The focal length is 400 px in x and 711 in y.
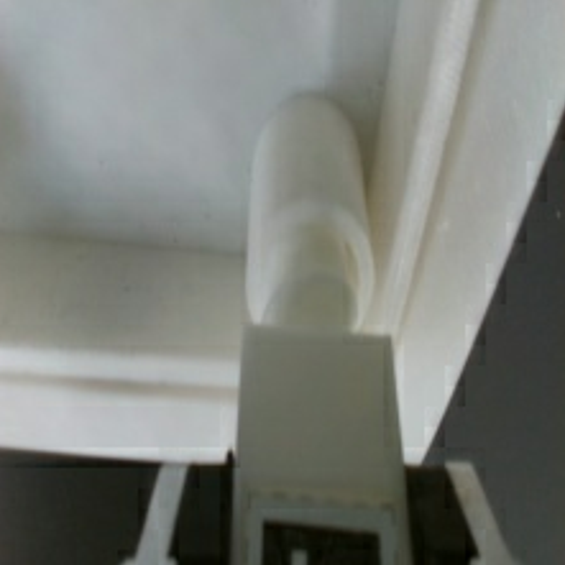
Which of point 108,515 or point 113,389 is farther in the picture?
point 108,515

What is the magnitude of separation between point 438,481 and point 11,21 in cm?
11.8

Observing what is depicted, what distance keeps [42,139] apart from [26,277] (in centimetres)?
2.4

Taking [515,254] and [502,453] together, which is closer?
[515,254]

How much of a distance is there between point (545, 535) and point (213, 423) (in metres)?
0.206

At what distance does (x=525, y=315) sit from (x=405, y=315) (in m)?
0.074

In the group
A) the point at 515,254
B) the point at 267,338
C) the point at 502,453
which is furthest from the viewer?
the point at 502,453

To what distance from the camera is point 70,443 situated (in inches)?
5.14

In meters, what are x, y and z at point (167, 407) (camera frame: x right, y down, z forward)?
(-0.035, 0.022, 0.125)

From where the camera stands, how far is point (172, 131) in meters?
0.116

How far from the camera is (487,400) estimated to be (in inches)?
6.91

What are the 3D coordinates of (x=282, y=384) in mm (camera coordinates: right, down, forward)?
(0, 10, 72)

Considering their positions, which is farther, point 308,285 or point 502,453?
point 502,453

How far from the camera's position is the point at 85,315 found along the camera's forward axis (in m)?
0.119

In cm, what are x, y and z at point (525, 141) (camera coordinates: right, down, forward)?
(5.3, -1.7, 8.8)

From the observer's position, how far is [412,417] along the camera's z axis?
0.131 meters

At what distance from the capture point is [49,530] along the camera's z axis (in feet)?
0.701

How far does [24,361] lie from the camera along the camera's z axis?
115 mm

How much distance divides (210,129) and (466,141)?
0.067 meters

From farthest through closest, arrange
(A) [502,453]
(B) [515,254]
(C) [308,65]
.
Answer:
(A) [502,453] → (B) [515,254] → (C) [308,65]

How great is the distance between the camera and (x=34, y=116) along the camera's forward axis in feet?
0.373

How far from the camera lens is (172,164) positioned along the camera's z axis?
12.1 cm

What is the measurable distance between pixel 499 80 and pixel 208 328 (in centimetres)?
8.3
